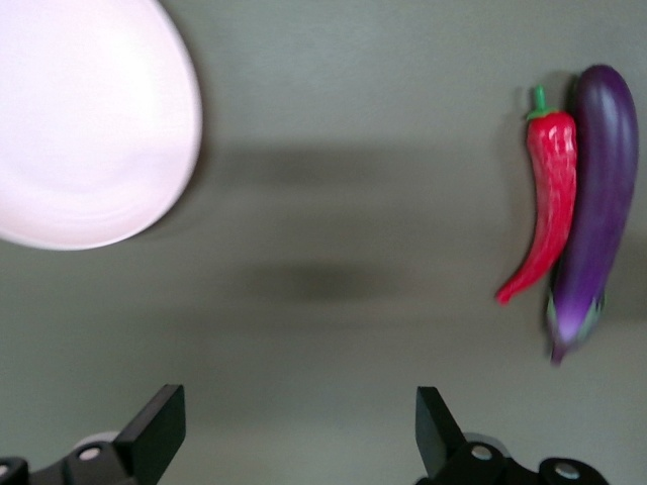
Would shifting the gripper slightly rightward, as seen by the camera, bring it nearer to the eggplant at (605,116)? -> yes
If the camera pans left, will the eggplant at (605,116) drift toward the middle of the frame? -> no
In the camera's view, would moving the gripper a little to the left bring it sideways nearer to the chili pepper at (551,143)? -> no
